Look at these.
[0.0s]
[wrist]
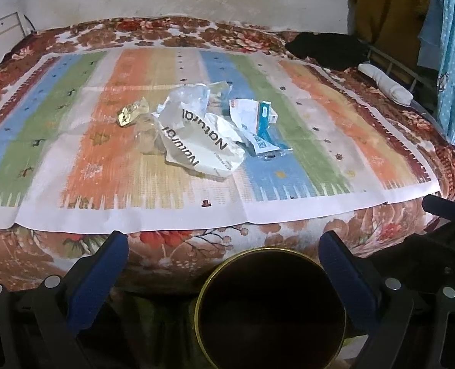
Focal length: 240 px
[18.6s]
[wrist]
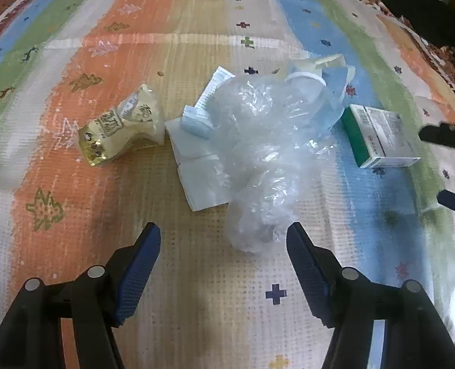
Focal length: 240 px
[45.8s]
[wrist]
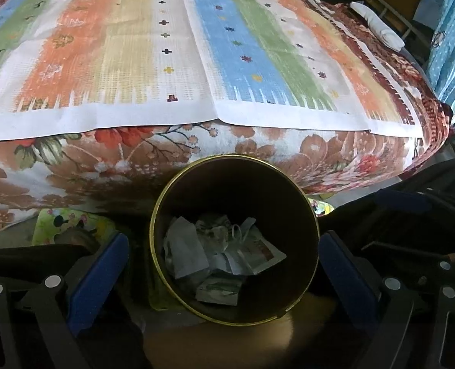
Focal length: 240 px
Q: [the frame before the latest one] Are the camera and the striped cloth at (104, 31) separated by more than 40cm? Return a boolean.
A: False
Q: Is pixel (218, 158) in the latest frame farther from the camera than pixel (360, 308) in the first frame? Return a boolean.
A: True
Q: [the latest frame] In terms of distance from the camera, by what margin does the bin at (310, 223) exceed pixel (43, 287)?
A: About 29.6cm
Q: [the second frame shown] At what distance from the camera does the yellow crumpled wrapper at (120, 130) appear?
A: About 16.9cm
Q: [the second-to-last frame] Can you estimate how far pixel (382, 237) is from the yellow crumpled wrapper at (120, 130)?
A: About 25.7cm
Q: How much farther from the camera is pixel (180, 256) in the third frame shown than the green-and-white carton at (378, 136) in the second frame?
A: 17.3cm
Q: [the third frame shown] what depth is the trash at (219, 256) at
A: About 43.9cm
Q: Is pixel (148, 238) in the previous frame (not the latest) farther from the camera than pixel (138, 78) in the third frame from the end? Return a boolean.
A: False
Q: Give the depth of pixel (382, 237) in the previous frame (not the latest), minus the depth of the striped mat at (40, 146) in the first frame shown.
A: -16.6cm
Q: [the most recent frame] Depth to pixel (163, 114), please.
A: About 27.6cm
